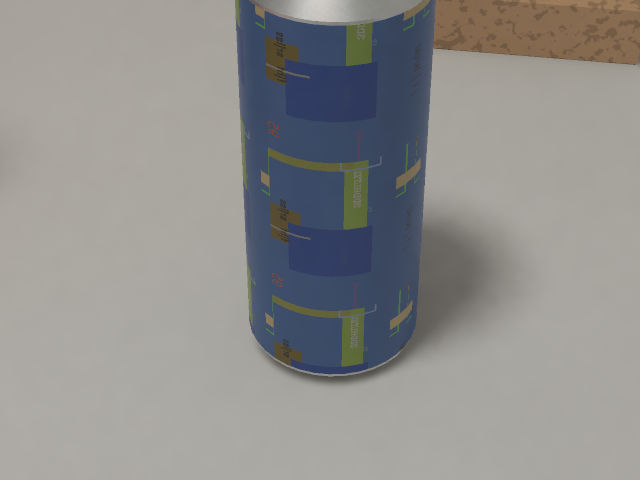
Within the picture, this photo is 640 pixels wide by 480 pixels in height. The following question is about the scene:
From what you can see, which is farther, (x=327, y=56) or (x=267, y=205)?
(x=267, y=205)

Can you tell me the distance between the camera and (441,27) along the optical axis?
57.1cm

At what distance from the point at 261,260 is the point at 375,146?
0.191 feet

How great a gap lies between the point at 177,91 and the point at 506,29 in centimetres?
13.2

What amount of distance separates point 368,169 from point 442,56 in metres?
0.200

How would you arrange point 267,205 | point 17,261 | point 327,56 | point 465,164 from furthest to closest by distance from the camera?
point 465,164
point 17,261
point 267,205
point 327,56

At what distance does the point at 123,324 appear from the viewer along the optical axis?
1.508 ft

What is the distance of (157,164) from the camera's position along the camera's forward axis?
1.713 ft

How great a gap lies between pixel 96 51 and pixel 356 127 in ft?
0.754

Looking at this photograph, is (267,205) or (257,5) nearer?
(257,5)

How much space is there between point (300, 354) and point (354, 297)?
0.096 ft

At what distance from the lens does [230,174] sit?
1.699ft

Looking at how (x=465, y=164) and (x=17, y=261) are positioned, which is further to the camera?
(x=465, y=164)

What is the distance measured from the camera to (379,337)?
0.431 m

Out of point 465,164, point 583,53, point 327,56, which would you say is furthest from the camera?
point 583,53

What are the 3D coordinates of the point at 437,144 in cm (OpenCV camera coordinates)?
(4.3, -3.5, 53.1)

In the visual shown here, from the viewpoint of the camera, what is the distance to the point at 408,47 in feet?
1.207

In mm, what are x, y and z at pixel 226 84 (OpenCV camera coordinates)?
(-36, -61, 560)

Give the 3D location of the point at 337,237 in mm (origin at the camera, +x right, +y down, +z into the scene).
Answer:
(5, -1, 400)

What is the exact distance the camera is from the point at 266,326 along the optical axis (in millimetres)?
436

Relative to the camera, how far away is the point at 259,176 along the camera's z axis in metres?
0.399

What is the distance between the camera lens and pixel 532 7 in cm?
56.0

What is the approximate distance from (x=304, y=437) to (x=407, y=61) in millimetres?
120
